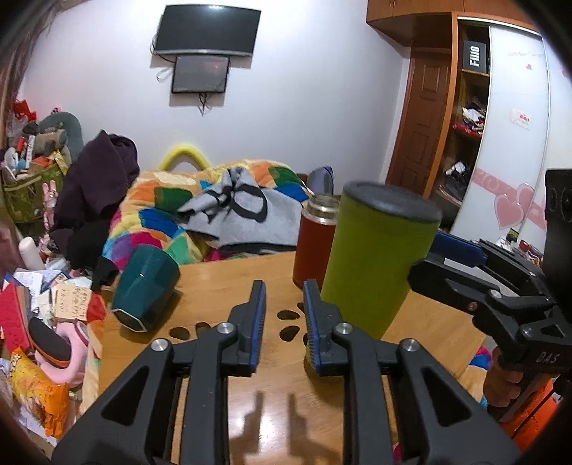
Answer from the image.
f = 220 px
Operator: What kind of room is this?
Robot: It looks like a cluttered bedroom.
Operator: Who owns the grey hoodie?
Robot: I can't tell from the photo who owns it.
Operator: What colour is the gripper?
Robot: The gripper is black.
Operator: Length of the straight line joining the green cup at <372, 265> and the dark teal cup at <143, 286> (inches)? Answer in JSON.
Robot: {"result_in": 8.4}
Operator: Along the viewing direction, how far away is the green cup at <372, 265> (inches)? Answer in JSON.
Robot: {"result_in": 4.3}
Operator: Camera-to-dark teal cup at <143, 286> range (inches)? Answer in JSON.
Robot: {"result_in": 7.4}
